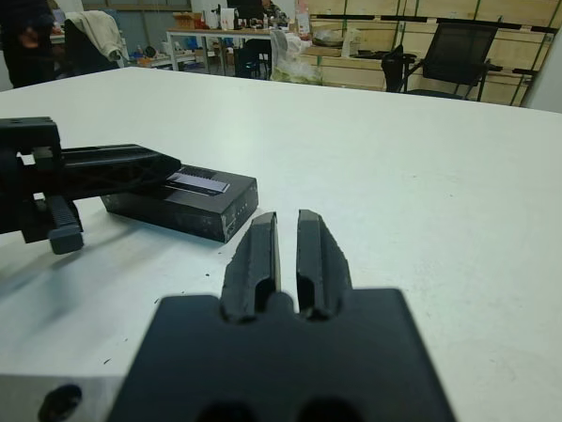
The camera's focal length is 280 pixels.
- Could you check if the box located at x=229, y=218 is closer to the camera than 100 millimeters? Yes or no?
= No
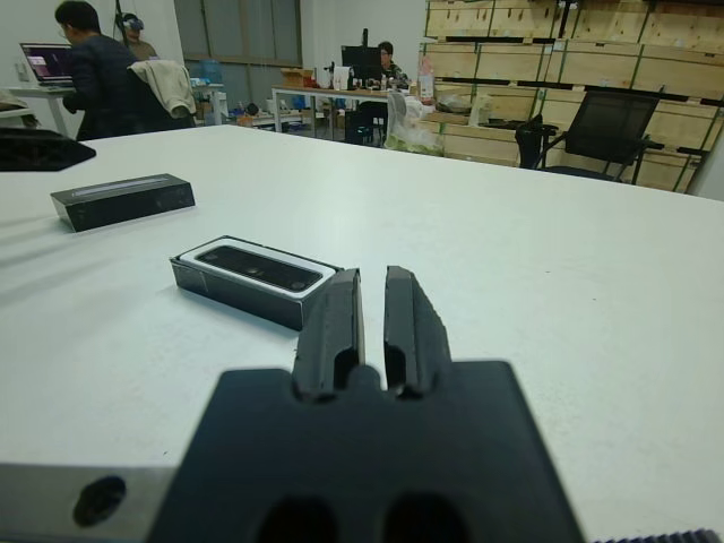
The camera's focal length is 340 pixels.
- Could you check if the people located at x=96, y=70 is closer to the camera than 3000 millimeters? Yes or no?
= Yes
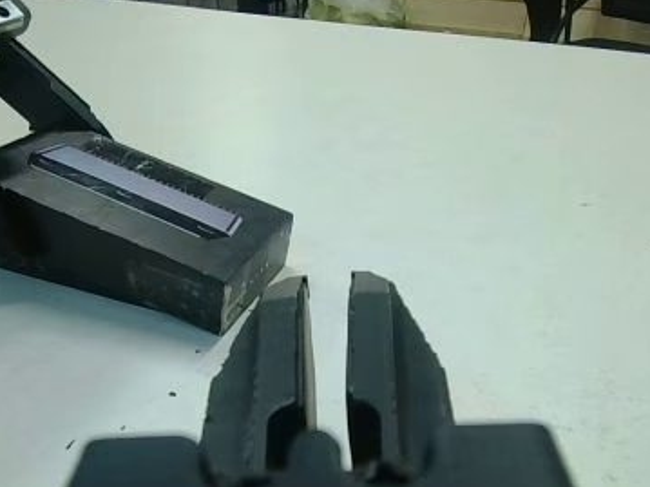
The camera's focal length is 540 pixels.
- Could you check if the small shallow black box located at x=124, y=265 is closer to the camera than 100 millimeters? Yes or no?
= No
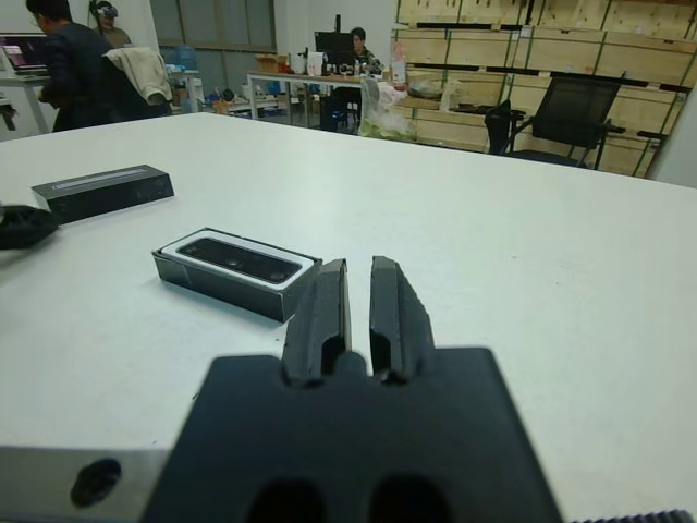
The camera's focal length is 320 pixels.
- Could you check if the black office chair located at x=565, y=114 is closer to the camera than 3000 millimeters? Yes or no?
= Yes
